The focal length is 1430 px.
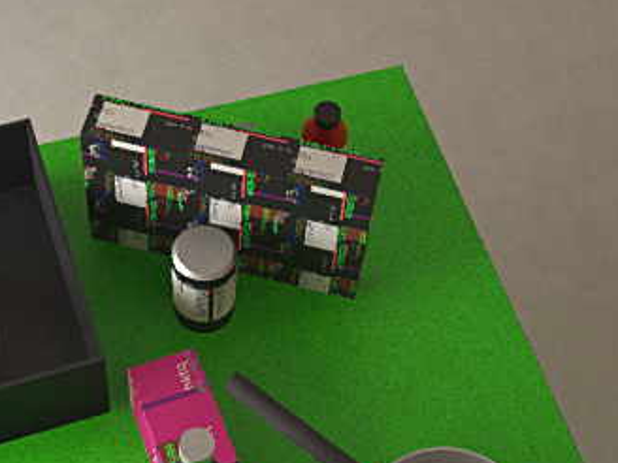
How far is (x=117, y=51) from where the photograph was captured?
8.358 feet

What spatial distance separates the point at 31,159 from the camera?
157.2 cm

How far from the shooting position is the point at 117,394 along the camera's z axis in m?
1.49

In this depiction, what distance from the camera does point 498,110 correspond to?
253.8 centimetres

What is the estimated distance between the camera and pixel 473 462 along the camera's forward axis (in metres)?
1.39

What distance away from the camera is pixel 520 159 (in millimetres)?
2485

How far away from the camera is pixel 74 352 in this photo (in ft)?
4.94

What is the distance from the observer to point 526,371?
1536 mm
